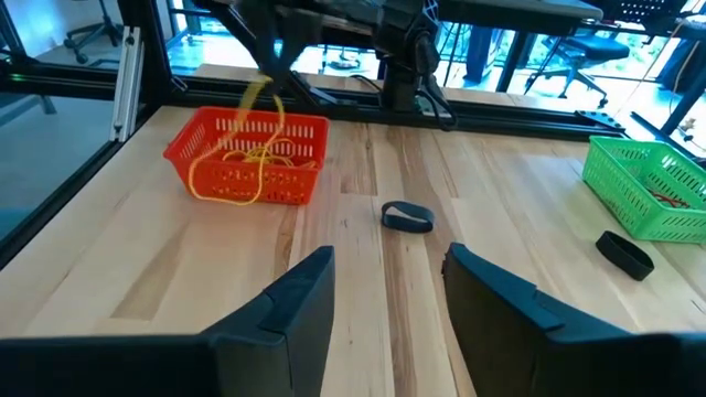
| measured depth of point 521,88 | 124.5 inches |
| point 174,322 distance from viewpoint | 10.6 inches |
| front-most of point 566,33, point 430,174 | point 430,174 |
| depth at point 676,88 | 118.6 inches |
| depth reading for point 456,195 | 17.0 inches |
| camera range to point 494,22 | 30.1 inches |
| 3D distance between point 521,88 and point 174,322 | 136.5 inches |
